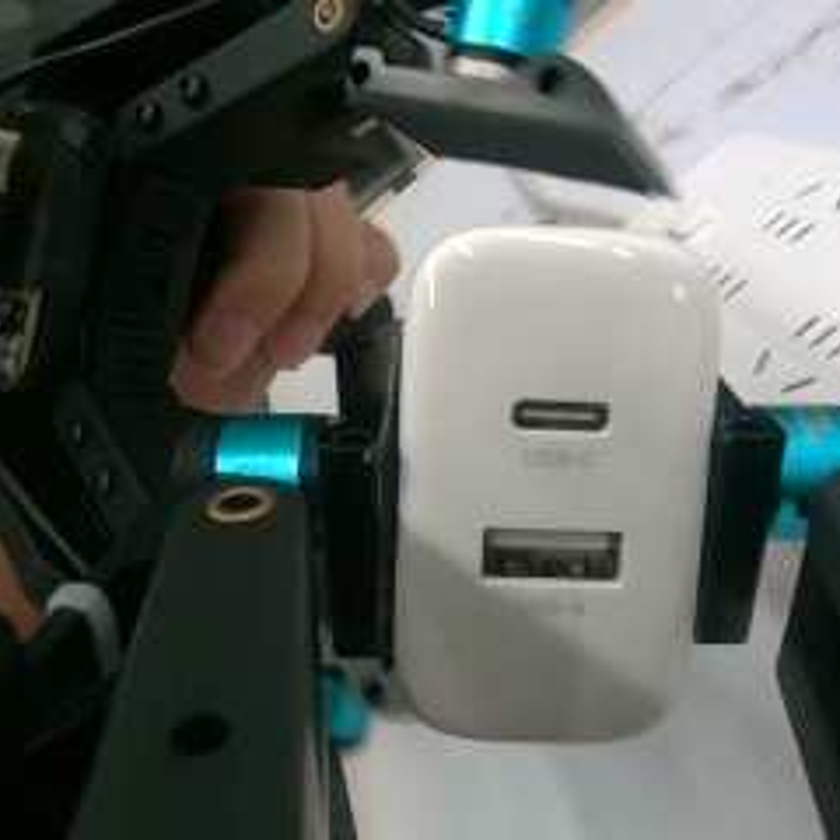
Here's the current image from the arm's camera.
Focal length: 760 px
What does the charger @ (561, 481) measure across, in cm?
~3.3 centimeters
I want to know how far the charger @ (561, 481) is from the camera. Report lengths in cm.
~8.3 centimeters
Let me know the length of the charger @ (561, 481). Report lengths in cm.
~5.8 centimeters
